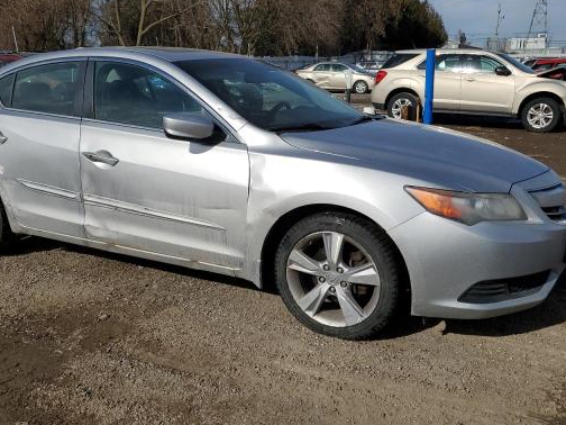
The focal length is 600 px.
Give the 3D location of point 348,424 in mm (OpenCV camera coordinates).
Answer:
(283, 913, 2559)

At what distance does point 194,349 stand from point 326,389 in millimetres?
786

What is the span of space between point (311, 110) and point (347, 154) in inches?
36.2

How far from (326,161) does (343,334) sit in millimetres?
949

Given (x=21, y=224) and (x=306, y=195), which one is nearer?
(x=306, y=195)

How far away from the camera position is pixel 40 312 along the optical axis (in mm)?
3593

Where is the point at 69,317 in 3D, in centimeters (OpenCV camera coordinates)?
(-128, 63, 353)

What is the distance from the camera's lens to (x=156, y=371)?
295cm

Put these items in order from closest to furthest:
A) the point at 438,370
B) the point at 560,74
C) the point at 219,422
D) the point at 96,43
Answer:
the point at 219,422
the point at 438,370
the point at 560,74
the point at 96,43

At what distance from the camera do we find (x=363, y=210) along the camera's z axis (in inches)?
120

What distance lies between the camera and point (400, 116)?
13045mm

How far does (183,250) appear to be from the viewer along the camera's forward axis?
11.9 ft

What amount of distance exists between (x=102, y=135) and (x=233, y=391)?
6.20 feet

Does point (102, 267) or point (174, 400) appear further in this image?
point (102, 267)

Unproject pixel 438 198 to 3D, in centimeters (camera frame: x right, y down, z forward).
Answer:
(77, -7, 298)

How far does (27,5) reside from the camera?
29.1 meters

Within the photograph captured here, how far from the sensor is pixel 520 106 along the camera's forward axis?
1274cm

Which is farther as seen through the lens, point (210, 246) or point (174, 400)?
point (210, 246)

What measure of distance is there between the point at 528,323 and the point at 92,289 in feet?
9.03

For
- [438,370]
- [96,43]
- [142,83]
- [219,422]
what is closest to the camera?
[219,422]

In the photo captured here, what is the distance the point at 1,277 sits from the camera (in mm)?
4132

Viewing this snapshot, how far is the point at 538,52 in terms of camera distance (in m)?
48.7

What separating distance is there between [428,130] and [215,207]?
157 centimetres
